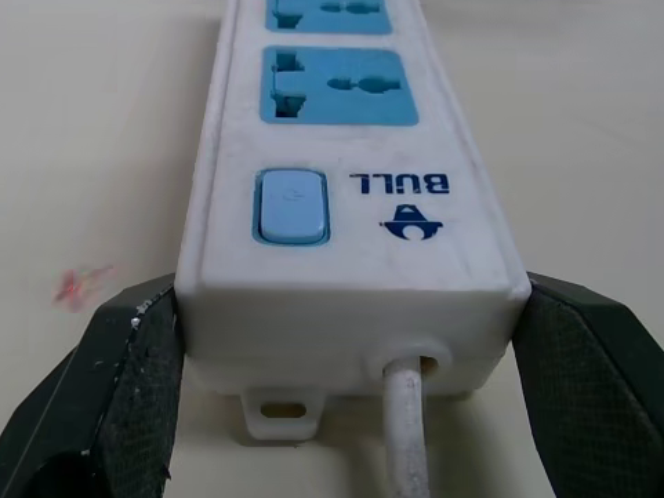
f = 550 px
Give me the range from the camera to the strip at column 334, row 124. Report lengths in cm. Round it. Answer: 11
is the surface at column 98, row 279 more distant from the lens than the surface at column 151, row 333 Answer: Yes.
How much farther into the scene does the surface at column 392, row 402 lie than the surface at column 82, row 395? Report lengths in cm. Round it. Answer: 3
